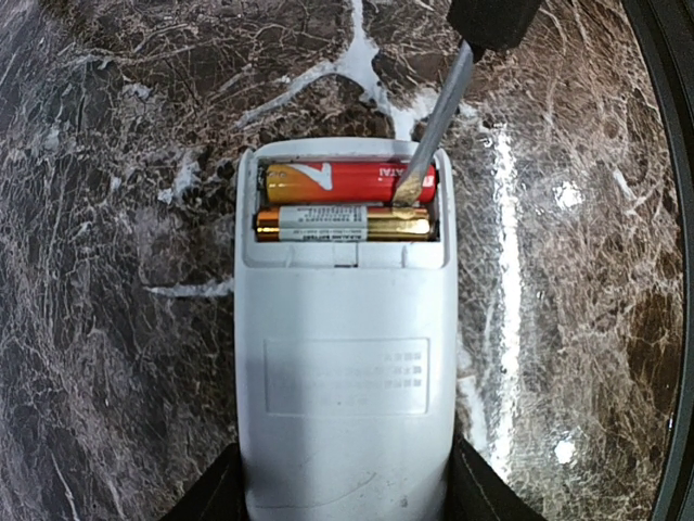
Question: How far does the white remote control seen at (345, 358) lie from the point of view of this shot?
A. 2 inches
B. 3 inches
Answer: B

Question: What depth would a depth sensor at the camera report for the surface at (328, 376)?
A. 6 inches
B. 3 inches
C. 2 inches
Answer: B

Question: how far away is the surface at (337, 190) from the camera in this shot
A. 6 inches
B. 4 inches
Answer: B

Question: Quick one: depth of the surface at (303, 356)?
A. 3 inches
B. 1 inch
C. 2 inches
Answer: A

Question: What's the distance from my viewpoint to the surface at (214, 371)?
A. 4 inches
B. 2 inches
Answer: A

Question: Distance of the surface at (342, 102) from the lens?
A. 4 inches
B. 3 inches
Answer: A

